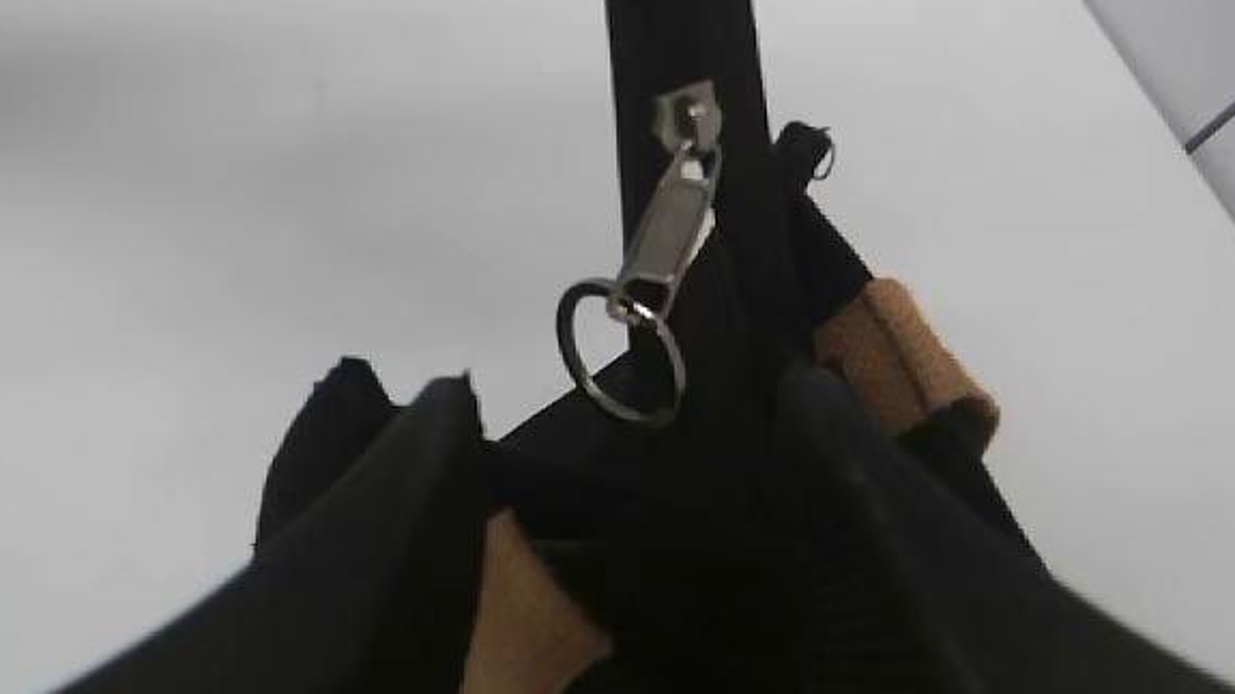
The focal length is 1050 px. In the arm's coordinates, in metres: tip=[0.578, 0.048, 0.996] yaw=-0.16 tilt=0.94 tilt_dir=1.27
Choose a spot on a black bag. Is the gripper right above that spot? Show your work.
Black bag: pixel (795, 594)
Spot straight below the gripper: (581, 540)
Error right in the picture ≈ 0.016 m
Error up in the picture ≈ -0.015 m
Picture right, in the arm's axes = (cos(yaw), sin(yaw)) = (cos(-0.16), sin(-0.16)) = (0.987, -0.159)
Picture up, in the arm's axes = (-sin(yaw), cos(yaw)) = (0.159, 0.987)
Move = error right × picture right + error up × picture up = 0.016 × (0.987, -0.159) + (-0.015) × (0.159, 0.987) = (0.013, -0.017) m
Goal = tip + move = (0.578, 0.048) + (0.013, -0.017) = (0.591, 0.031) m
Length of the move = √(0.013² + (-0.017)²) = 0.021 m
Lined up (within 0.02 m)? 0.021 ≥ 0.02, so no
